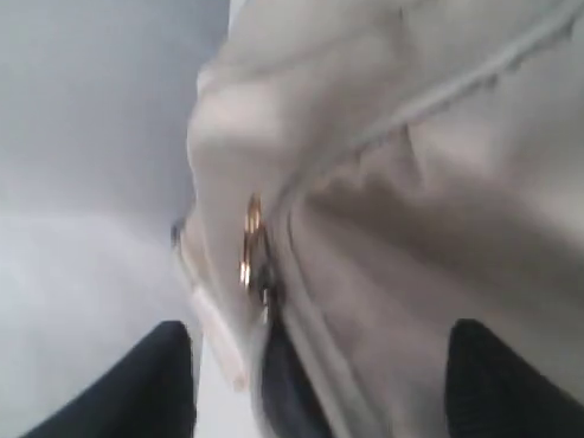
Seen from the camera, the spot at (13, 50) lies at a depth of 44.9 cm.
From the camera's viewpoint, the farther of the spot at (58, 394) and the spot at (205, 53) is the spot at (205, 53).
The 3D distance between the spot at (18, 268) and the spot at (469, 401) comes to 42.5 cm.
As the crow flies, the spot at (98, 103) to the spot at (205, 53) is 12.7 cm.
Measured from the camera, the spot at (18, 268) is 45.5 cm away.
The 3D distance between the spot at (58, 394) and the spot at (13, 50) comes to 27.1 cm.
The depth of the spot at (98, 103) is 50.1 cm.
